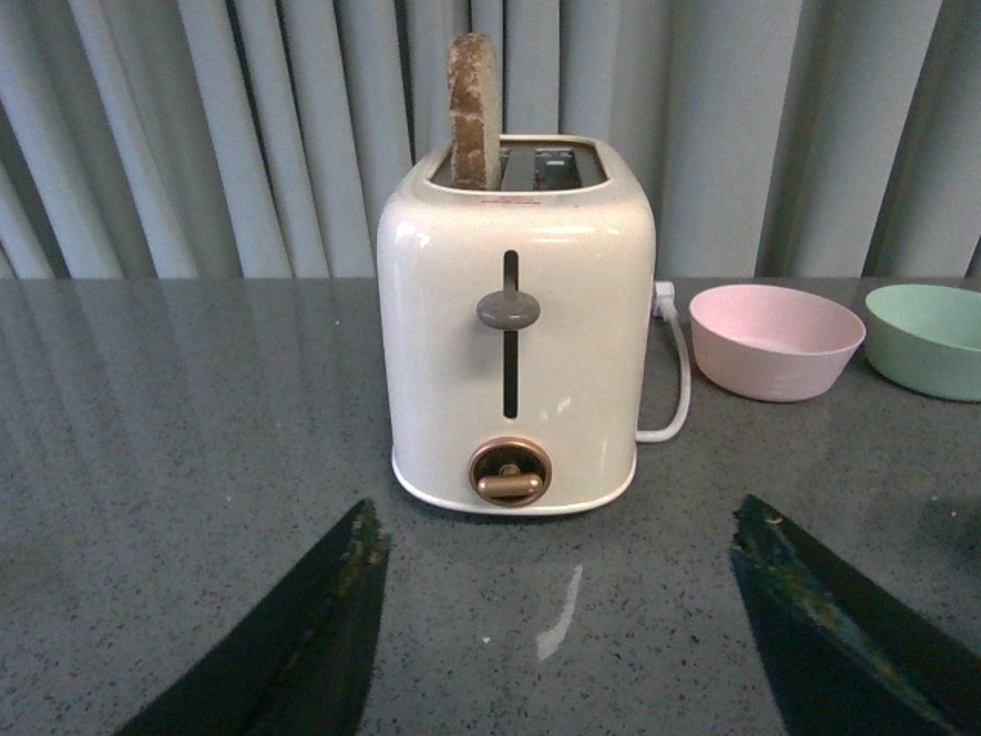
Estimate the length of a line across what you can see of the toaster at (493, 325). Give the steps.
True size ≈ 11.9 cm
Edge pixels: (382, 325), (647, 325)
Apparent size = 647 − 382 = 265 px
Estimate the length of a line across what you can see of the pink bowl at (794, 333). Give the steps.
True size ≈ 10.8 cm
Edge pixels: (693, 343), (859, 343)
Apparent size = 859 − 693 = 166 px
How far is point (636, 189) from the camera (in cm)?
28.7
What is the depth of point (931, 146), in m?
0.578
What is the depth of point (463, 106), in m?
0.302
